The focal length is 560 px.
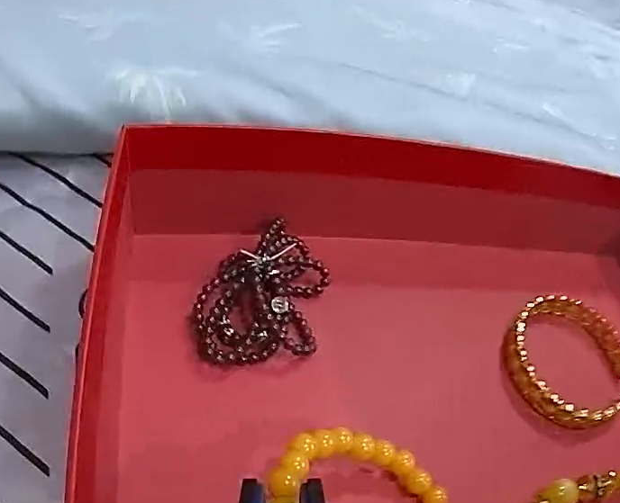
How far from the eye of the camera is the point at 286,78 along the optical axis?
0.236m

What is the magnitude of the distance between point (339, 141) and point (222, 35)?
111 mm

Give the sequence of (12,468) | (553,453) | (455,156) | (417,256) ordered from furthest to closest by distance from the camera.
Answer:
(417,256), (455,156), (553,453), (12,468)

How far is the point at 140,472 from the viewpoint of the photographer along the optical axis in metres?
0.138

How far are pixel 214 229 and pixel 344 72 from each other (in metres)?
0.104

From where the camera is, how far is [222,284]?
0.182m

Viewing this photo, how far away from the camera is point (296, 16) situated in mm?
295

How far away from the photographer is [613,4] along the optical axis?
654 millimetres

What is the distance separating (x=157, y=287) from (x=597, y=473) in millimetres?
167

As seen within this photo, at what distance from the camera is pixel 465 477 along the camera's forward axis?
0.156 m

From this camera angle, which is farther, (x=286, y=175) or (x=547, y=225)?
(x=547, y=225)

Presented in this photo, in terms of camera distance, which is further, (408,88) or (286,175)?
(408,88)

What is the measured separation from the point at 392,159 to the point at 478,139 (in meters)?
0.062

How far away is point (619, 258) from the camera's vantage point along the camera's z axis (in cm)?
25.2

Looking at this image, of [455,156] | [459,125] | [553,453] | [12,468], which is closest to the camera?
[12,468]

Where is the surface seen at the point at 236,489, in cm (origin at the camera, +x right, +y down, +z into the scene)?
(-2.0, 6.5, 14.1)

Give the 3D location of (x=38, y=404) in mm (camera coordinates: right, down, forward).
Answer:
(-82, 44, 148)

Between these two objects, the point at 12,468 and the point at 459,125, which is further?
the point at 459,125

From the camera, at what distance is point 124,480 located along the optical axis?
0.445ft

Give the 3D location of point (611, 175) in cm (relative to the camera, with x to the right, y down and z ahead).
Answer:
(13.1, -3.8, 21.7)

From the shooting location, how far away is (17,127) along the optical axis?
20.2 cm

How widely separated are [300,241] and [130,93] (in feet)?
0.301

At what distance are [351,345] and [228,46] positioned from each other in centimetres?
15.5
